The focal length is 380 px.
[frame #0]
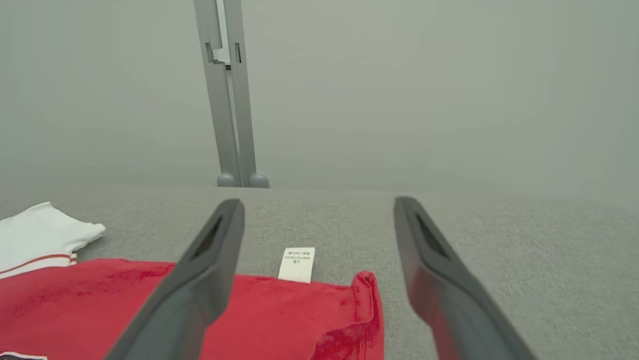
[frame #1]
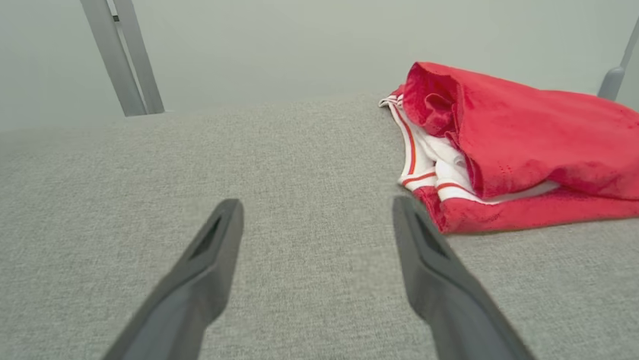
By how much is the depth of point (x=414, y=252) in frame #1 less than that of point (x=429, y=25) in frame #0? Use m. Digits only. 0.541
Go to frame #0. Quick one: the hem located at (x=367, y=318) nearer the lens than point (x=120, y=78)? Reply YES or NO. YES
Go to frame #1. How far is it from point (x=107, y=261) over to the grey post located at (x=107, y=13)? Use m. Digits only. 0.552
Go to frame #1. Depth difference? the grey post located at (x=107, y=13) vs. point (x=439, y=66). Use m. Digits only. 0.268
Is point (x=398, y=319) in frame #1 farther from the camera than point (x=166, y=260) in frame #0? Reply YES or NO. NO
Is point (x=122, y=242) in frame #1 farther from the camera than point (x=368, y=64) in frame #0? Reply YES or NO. NO
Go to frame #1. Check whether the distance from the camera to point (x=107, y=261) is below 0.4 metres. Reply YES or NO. YES
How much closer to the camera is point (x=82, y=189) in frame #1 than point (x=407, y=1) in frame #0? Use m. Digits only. 0.336
